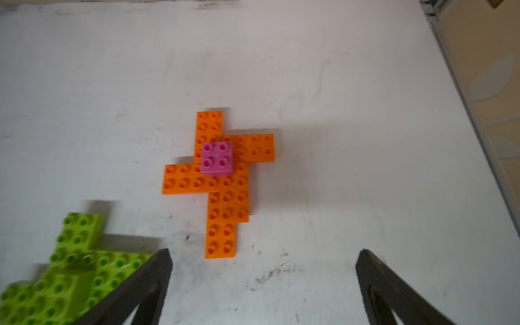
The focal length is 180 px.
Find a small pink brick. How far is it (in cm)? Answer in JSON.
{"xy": [216, 159], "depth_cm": 19.6}
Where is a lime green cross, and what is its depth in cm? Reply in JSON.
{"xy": [70, 270], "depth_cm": 17.9}
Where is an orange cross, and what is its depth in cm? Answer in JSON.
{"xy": [225, 197], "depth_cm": 20.3}
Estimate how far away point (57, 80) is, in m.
0.27
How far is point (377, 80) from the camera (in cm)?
28.9
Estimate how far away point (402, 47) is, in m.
0.32
